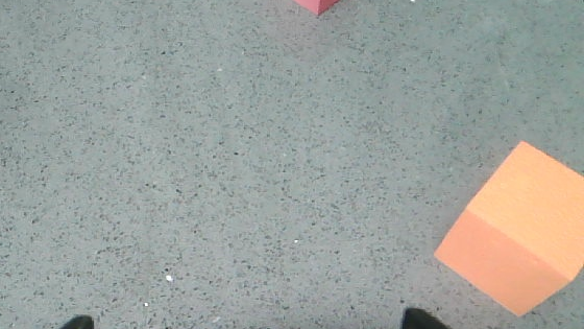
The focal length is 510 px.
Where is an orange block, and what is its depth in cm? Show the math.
Position in the image: (515, 242)
Edge pixels: (485, 292), (572, 170)
Size in pixels = sqrt((572 - 485)**2 + (292 - 170)**2) = 150 px
Real size ~ 8.3 cm
Depth = focal length * real size / size in pixels = 510 * 8.3 / 150 = 28.2 cm
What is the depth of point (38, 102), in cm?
38.9
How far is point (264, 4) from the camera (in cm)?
43.9
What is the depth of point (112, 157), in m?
0.36
